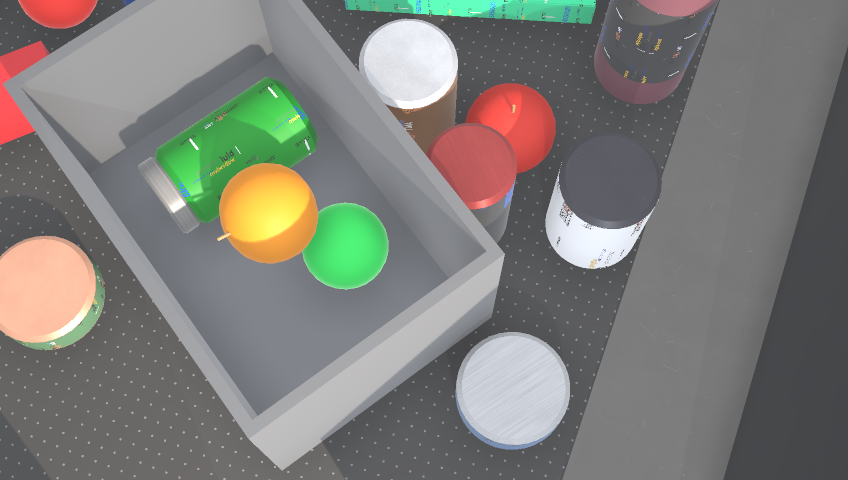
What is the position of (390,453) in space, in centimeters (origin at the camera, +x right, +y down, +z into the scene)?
(-2.5, 16.2, 87.9)

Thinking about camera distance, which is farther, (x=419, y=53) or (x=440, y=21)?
(x=440, y=21)

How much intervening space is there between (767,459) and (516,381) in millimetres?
598

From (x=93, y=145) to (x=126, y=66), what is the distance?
0.302 ft

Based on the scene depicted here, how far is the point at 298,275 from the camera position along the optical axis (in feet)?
3.01

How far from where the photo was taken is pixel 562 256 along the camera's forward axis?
91.7 centimetres

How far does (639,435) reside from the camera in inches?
61.23

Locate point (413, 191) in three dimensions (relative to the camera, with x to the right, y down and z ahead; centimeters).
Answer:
(-0.8, -3.5, 83.1)

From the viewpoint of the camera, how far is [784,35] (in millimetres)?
1737

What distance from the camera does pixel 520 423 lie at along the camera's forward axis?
850 mm

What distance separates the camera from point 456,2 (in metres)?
0.97

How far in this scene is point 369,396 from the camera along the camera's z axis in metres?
0.85

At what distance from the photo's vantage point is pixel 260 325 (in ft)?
2.97

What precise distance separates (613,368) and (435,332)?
2.675 feet

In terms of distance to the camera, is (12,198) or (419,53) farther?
(12,198)

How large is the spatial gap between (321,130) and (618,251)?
0.26m

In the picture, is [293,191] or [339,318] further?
[339,318]
